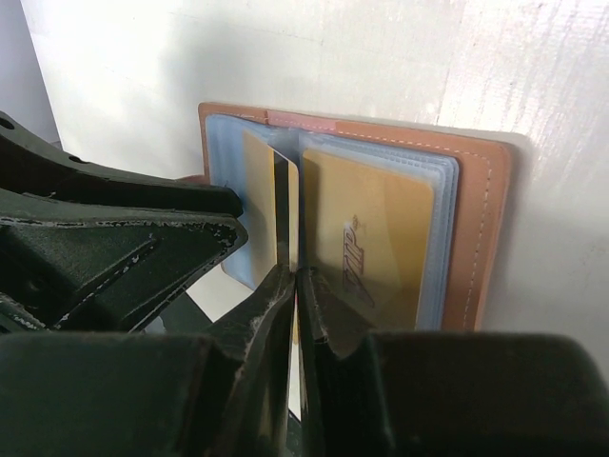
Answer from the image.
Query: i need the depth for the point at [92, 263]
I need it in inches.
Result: Roughly 5.7 inches from the viewpoint.
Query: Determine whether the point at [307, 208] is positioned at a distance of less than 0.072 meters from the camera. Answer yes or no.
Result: No.
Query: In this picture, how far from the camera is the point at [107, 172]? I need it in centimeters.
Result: About 17.2 centimeters.
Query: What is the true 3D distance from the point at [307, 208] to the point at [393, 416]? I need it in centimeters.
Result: It comes to 11.7 centimeters.
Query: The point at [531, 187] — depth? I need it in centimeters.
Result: Estimated at 9.0 centimeters.
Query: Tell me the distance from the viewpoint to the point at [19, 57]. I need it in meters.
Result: Around 0.525 meters.
